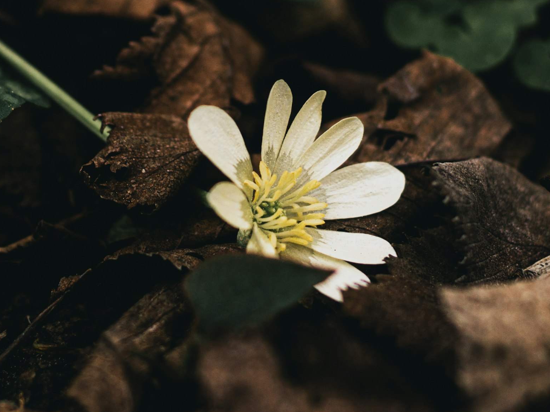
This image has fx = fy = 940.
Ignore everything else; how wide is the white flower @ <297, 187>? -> About 3.0 centimeters
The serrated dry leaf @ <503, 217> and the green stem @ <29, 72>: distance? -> About 6.6 centimeters
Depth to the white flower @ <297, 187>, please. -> About 12.1 centimeters
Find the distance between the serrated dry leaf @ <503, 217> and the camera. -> About 12.2 centimeters
